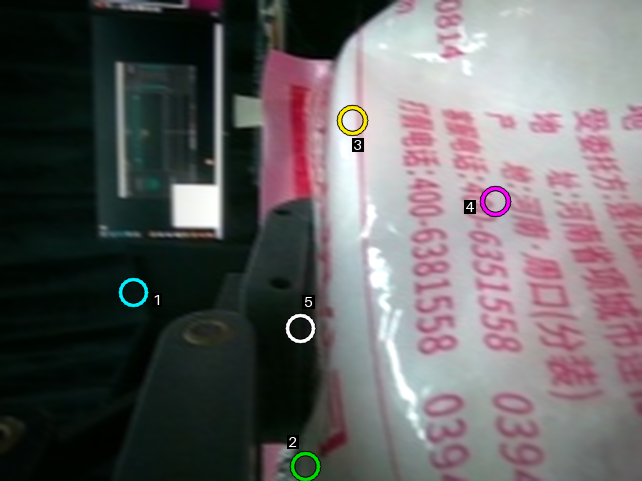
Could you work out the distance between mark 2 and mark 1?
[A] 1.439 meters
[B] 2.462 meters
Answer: B
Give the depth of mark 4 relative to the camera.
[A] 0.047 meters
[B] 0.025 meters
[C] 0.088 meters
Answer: C
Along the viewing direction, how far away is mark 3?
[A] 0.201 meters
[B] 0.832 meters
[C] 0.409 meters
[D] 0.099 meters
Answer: D
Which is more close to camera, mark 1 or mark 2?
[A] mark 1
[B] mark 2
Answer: B
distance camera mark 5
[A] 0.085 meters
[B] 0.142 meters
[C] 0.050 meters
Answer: A
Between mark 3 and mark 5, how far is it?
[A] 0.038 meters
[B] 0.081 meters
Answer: A
